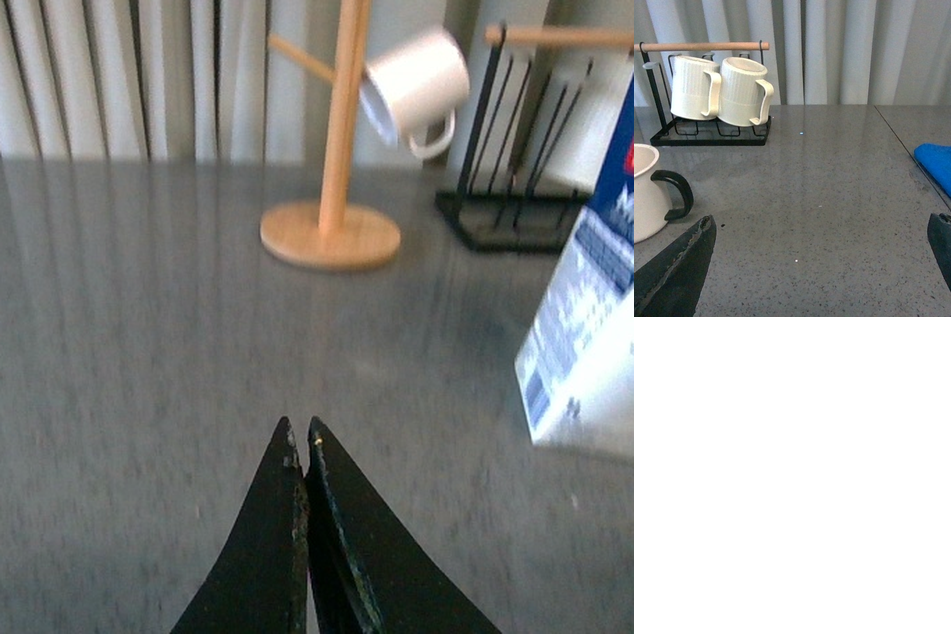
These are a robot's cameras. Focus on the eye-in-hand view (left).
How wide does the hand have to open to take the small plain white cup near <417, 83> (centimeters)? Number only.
8.7

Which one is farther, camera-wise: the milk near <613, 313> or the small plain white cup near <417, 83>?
small plain white cup

